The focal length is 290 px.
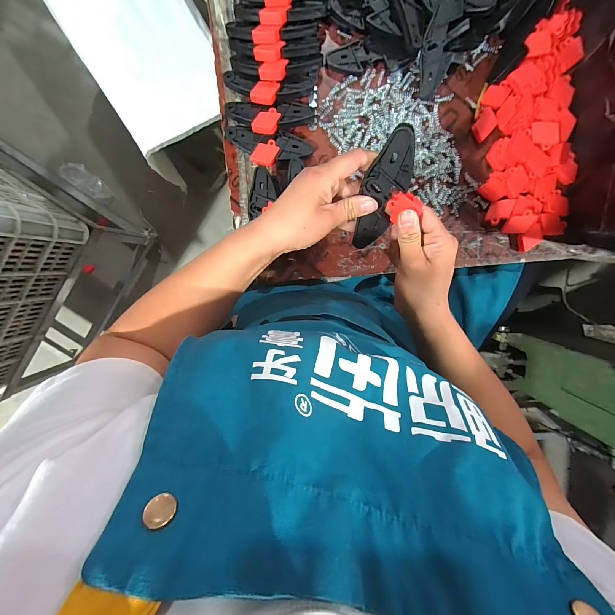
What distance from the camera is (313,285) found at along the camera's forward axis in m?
0.48

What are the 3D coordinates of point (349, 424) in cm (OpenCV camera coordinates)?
(2.7, 7.5, 18.5)

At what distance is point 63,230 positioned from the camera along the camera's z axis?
2.387ft

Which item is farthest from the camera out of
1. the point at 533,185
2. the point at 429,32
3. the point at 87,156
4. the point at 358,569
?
the point at 87,156

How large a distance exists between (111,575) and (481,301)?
496 mm

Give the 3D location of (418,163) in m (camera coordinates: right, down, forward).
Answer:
(0.164, -0.214, 0.427)

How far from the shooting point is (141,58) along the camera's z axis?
26.99 inches

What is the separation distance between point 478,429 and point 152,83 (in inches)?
37.31

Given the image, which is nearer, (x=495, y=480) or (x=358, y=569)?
(x=358, y=569)

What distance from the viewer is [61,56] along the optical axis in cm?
110.4

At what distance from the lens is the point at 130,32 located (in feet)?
2.19

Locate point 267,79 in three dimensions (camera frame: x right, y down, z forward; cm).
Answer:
(-5.6, -31.6, 40.1)

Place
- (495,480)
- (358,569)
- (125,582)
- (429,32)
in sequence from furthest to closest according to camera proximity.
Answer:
(429,32) → (495,480) → (358,569) → (125,582)

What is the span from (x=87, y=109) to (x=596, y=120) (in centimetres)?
152.6

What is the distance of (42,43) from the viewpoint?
3.581 ft

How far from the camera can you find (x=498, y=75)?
0.41 metres

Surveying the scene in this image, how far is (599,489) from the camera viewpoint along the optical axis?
1.25 meters

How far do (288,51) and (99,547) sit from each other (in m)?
0.53

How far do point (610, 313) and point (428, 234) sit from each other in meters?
1.33

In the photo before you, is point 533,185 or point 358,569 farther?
point 533,185

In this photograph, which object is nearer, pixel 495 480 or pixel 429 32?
pixel 495 480

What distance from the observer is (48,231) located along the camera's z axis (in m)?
0.69

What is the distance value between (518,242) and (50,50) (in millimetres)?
1696
